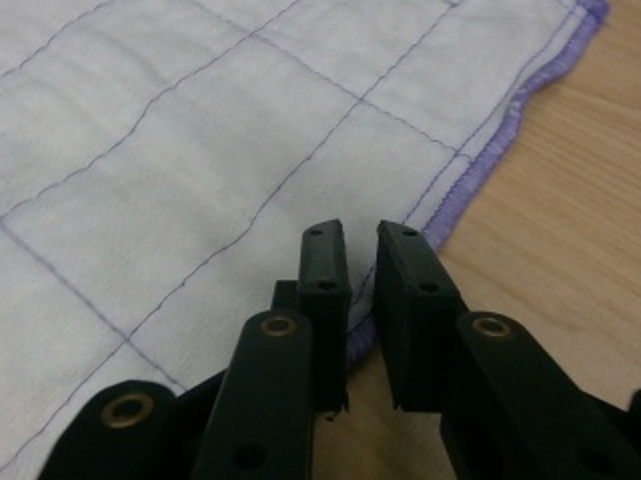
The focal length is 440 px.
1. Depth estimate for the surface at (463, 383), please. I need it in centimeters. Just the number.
6.6
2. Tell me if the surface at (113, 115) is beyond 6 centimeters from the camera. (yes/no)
yes
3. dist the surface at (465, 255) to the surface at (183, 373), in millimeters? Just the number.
80
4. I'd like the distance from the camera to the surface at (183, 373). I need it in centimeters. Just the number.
10.1
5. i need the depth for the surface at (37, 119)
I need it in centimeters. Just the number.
12.9
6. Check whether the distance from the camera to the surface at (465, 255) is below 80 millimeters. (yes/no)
no
